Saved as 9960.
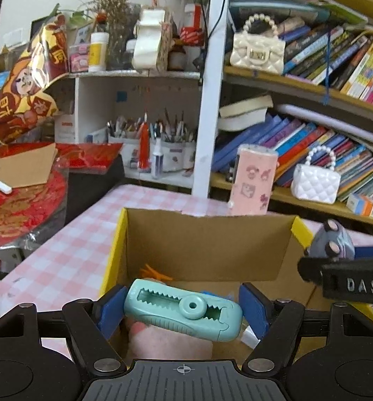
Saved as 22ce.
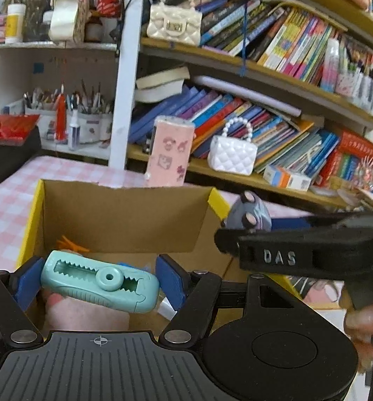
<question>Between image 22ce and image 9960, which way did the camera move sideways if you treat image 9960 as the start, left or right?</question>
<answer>right</answer>
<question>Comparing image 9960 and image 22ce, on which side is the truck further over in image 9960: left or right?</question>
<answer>right</answer>
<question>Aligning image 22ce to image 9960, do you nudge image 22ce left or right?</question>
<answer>right</answer>
